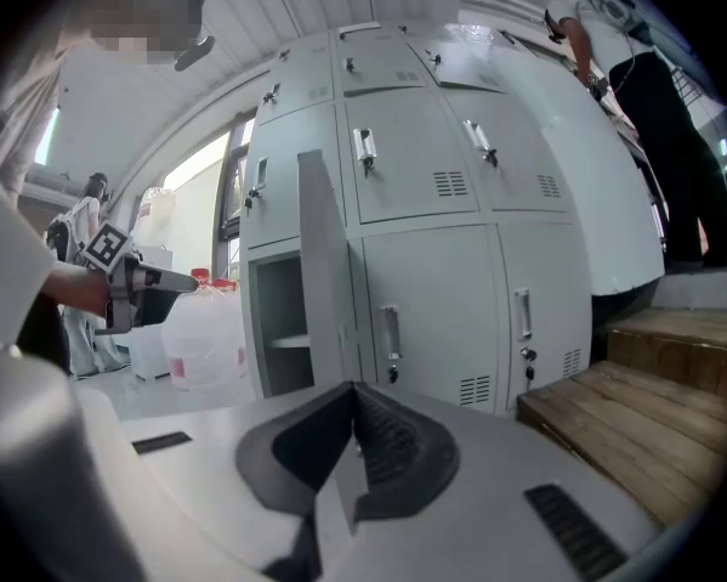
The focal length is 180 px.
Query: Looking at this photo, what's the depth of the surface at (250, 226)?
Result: It's roughly 16.1 inches from the lens.
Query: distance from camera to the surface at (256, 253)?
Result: That's 15.9 inches.
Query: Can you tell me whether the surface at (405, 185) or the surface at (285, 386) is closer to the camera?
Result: It's the surface at (405, 185).
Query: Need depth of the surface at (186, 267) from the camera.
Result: Its depth is about 53.7 inches.
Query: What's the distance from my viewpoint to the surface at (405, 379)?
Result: Estimated at 13.7 inches.
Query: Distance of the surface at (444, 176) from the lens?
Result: Approximately 13.9 inches.
